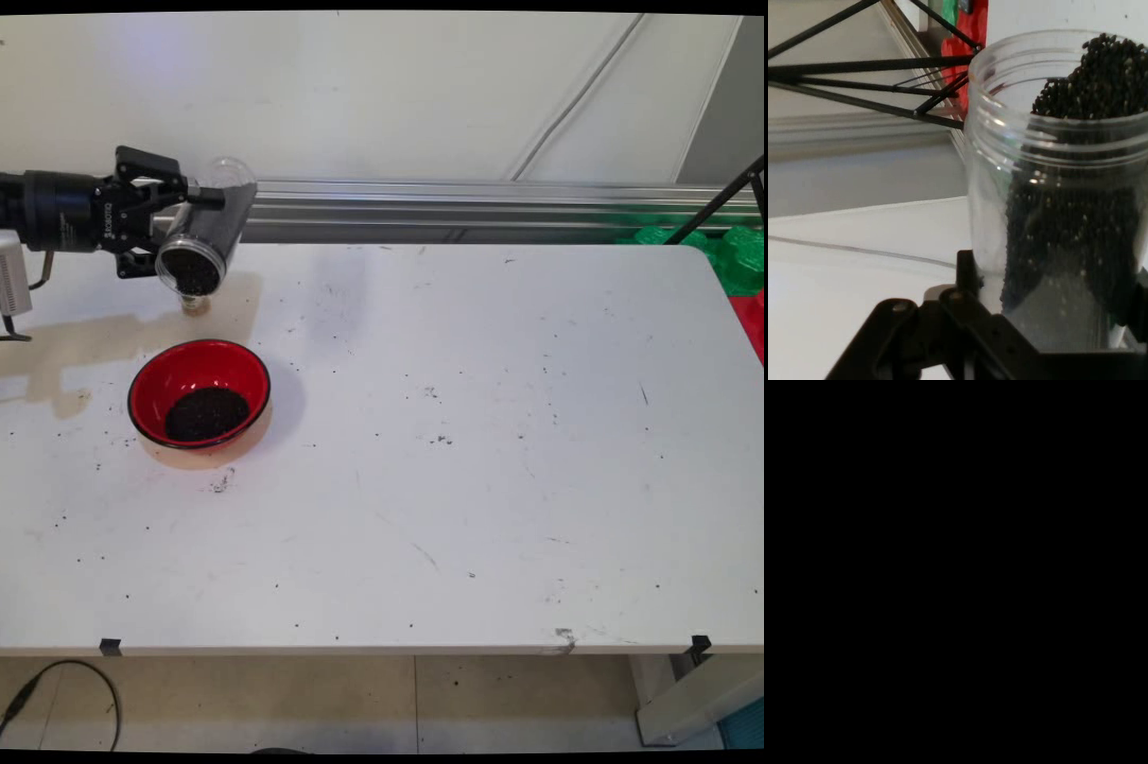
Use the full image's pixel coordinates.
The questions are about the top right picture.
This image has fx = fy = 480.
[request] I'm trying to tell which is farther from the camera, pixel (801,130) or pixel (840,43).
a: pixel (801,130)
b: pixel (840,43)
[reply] b
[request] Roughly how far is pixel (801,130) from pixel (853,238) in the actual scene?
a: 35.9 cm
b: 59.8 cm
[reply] a
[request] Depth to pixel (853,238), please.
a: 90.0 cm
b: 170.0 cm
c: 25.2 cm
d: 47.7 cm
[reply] a
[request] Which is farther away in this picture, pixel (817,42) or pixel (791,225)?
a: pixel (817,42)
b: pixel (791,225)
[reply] a
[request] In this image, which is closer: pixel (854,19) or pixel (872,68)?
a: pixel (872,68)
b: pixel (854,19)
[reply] a
